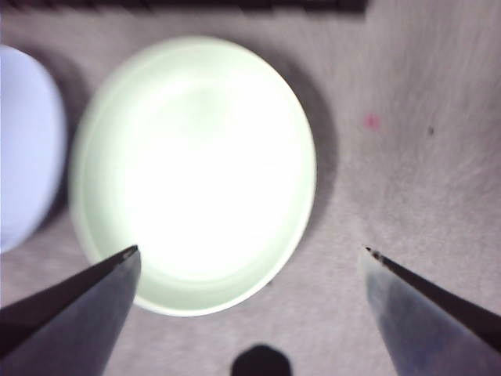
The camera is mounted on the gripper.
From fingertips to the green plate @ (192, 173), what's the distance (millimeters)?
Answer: 163 millimeters.
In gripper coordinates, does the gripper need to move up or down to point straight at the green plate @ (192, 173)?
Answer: Down.
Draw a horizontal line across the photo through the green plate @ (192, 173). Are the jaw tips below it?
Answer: Yes.
